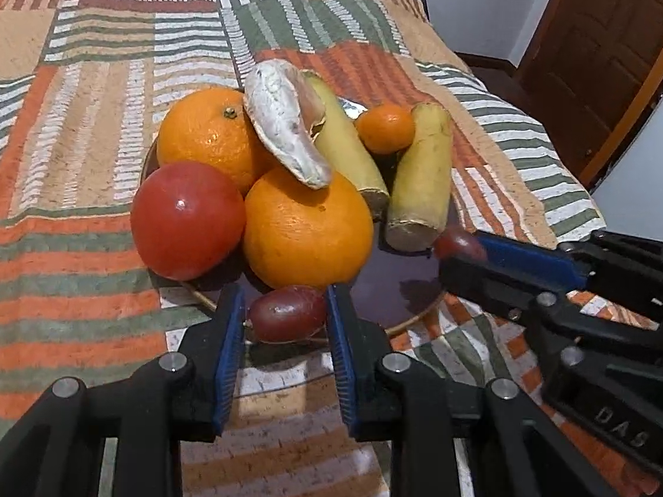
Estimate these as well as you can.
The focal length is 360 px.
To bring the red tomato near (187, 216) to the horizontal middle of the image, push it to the right.
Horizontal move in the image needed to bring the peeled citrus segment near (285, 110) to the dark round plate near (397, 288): right.
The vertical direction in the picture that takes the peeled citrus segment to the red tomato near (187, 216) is down.
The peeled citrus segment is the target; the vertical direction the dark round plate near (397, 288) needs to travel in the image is up.
